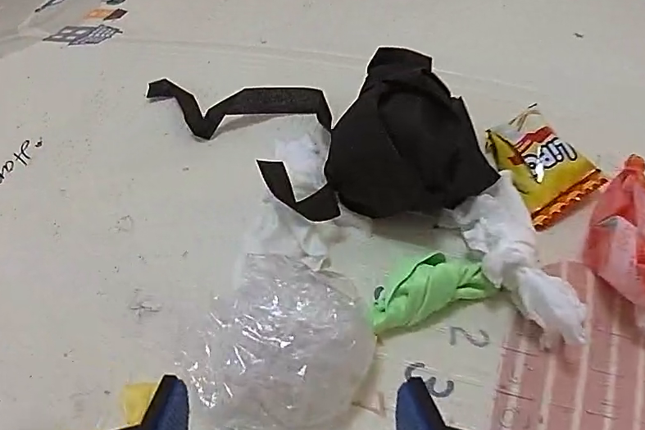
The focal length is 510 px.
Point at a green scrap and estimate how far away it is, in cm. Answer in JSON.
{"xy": [424, 294], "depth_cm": 24.2}
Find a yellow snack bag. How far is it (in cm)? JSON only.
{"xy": [542, 171], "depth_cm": 27.8}
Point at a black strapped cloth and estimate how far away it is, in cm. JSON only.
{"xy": [407, 154], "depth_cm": 24.9}
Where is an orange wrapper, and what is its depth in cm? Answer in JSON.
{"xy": [641, 244], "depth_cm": 20.7}
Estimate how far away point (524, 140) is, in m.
0.287
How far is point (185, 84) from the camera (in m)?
0.408
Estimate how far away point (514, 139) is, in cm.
29.3
